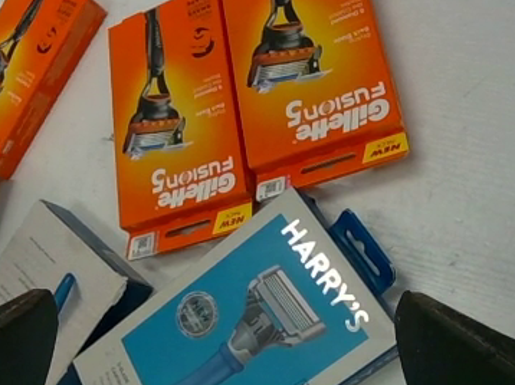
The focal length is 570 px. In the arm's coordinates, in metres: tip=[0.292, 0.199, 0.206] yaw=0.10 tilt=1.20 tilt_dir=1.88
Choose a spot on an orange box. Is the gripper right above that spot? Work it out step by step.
Orange box: pixel (45, 25)
Spot straight below the gripper: (370, 341)
Gap right in the picture ≈ -0.265 m
Gap up in the picture ≈ 0.279 m
Picture right, in the arm's axes = (cos(yaw), sin(yaw)) = (cos(0.10), sin(0.10)) = (0.995, 0.100)
Picture up, in the arm's axes = (-sin(yaw), cos(yaw)) = (-0.100, 0.995)
Move = gap right × picture right + gap up × picture up = -0.265 × (0.995, 0.100) + 0.279 × (-0.100, 0.995) = (-0.292, 0.251) m
Target = tip + move = (0.292, 0.199) + (-0.292, 0.251) = (0.000, 0.450) m
Distance to move = √((-0.292)² + 0.251²) = 0.385 m
Lined up (within 0.02 m)? 0.385 ≥ 0.02, so no
